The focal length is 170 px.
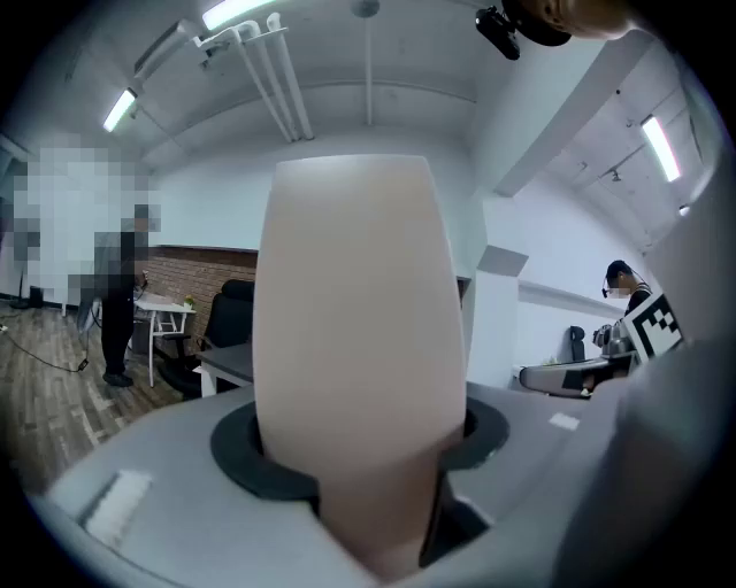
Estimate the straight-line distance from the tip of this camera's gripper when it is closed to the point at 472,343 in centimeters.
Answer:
131.8

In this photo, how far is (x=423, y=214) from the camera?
0.257 feet

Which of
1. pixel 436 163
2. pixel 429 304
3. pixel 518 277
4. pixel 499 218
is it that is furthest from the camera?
pixel 436 163

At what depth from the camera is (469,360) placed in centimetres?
111.7

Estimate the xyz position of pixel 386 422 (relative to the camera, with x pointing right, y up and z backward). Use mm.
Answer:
(8, -52, -59)

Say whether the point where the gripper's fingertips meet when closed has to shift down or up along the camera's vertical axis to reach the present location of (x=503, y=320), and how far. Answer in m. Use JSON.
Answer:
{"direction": "down", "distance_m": 0.175}

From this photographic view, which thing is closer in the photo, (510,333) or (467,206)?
(510,333)

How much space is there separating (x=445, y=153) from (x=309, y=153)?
1424 mm

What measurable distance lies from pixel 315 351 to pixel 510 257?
154.6 cm

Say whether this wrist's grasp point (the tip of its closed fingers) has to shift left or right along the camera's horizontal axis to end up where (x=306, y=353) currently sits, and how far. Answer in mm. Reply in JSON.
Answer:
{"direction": "left", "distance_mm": 32}

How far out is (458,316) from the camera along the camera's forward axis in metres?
0.069

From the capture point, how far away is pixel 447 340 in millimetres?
66

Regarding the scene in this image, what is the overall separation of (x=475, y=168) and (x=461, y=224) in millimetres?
757

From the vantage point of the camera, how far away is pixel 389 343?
6.6 centimetres

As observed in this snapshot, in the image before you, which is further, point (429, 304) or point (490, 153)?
point (490, 153)

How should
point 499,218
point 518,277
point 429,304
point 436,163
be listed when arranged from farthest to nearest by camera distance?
point 436,163
point 518,277
point 499,218
point 429,304

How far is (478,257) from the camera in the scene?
3.849 feet

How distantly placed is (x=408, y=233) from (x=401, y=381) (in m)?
0.064

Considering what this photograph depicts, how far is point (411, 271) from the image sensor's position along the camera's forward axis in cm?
7.3

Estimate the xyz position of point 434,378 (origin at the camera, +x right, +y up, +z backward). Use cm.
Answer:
(2.7, -3.5, -6.3)

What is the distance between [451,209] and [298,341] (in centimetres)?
167.8

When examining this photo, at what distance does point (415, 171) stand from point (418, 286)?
0.067 meters

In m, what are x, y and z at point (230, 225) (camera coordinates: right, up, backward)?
(-1.317, 0.642, -1.354)

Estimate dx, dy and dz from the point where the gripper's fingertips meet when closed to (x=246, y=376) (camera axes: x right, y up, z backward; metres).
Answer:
(-0.448, -0.255, -0.411)

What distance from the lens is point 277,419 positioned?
0.058 metres

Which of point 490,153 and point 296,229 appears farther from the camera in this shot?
point 490,153

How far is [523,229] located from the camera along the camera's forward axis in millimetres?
1095
